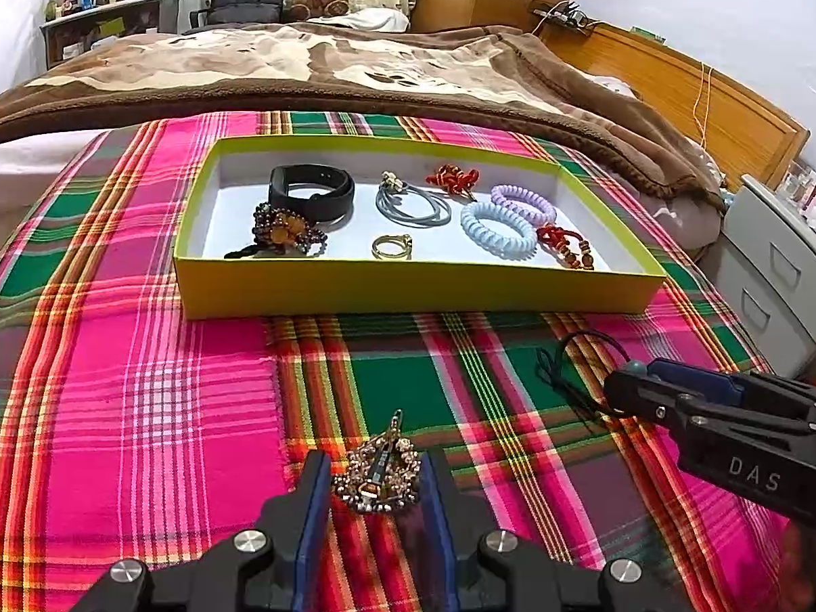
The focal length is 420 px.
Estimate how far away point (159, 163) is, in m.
0.28
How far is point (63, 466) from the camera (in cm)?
12.1
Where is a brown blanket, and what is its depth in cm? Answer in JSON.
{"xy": [494, 76], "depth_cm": 112.9}
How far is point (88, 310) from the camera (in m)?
0.17
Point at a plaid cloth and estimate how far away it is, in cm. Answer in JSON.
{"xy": [84, 427], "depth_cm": 13.3}
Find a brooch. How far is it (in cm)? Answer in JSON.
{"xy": [381, 479], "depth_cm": 13.2}
